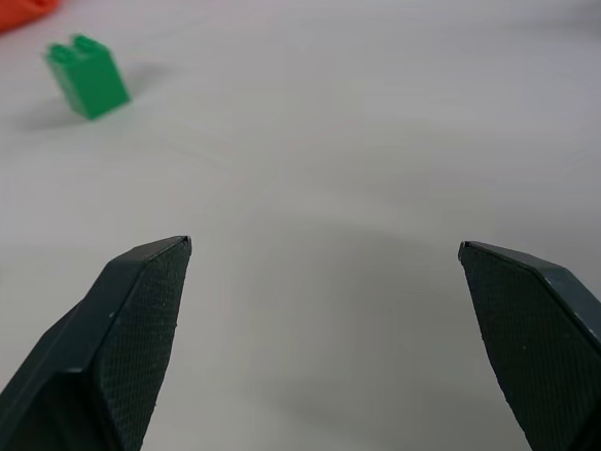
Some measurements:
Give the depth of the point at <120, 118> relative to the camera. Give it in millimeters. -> 281 mm or so.
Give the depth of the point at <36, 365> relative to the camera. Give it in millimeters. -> 57 mm or so.
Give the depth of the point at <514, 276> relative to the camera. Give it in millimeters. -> 80 mm or so.
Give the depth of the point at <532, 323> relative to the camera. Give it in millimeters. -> 73 mm or so.
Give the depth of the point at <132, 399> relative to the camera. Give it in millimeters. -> 66 mm or so.
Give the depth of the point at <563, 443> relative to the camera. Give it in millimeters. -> 64 mm or so.
